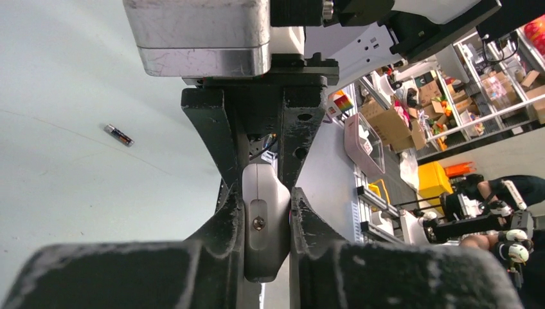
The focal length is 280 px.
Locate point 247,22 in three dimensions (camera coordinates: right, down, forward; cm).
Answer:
(-0.8, -3.8, 7.9)

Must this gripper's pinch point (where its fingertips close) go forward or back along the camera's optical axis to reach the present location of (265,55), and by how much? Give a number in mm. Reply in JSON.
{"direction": "back", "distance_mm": 60}

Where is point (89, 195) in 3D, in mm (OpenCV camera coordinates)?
(-241, 53, 357)

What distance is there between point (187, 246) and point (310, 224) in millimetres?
61

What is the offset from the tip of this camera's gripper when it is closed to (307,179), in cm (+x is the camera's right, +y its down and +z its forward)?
(8.8, 4.5, 57.7)

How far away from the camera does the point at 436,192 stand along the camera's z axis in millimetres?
3747

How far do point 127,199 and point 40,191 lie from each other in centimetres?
9.8

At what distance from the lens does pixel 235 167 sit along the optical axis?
17.6 centimetres

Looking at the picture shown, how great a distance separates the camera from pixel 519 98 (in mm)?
3380

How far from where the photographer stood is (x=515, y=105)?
3359 millimetres

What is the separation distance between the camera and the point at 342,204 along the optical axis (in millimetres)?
806

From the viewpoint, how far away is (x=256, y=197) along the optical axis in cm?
10.9

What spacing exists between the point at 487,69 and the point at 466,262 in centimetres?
461.3

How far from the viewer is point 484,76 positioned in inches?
141.08

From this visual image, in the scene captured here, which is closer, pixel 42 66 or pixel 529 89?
pixel 42 66

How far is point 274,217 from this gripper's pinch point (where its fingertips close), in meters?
0.044

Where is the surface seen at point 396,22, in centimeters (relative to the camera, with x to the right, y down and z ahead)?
(18.2, -19.7, 40.9)

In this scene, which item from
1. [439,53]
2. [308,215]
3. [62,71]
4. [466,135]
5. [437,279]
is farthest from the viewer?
[466,135]

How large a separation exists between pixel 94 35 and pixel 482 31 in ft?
3.146

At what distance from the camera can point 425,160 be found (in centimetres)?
410.7

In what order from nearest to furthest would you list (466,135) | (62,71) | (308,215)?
1. (308,215)
2. (62,71)
3. (466,135)

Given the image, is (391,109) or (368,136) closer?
(368,136)

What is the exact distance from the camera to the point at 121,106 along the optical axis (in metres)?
0.432

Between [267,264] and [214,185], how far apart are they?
1.386ft

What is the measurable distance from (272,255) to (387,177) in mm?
3581

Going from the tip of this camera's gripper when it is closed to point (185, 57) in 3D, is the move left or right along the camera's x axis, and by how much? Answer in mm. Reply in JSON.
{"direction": "left", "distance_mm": 26}

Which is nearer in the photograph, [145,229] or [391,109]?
[145,229]
